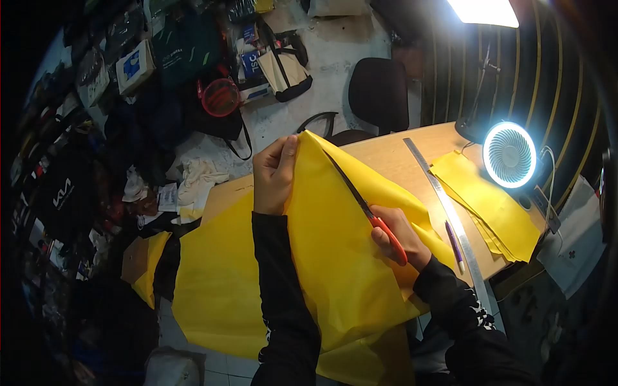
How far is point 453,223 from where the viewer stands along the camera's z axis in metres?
0.393

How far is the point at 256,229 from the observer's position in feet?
0.937

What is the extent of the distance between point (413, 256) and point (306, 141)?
0.235m

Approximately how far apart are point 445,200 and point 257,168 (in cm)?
46.4

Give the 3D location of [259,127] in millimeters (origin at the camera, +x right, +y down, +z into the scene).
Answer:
(-373, -485, 1264)

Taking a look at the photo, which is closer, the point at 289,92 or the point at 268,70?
the point at 268,70

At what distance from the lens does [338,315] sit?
301 mm

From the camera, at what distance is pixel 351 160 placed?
287 millimetres

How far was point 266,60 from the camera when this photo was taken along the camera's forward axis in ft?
2.567

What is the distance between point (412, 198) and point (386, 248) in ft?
0.552

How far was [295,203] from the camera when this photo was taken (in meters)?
0.281

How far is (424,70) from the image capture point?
93.9cm

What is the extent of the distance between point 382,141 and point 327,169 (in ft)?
1.626

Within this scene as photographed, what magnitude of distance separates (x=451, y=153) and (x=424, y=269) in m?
0.453

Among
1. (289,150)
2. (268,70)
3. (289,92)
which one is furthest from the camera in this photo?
(289,92)

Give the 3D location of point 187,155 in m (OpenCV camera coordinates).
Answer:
(-0.976, -0.327, 1.283)

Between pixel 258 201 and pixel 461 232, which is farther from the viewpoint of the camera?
pixel 461 232

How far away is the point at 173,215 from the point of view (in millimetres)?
1304

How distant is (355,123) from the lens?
133.9 cm

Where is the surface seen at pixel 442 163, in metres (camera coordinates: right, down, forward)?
(0.395, -0.107, 0.508)

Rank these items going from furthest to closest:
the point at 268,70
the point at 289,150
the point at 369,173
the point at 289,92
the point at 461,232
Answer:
the point at 289,92 → the point at 268,70 → the point at 461,232 → the point at 369,173 → the point at 289,150

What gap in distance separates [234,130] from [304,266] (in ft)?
3.705

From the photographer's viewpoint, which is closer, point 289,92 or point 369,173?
point 369,173
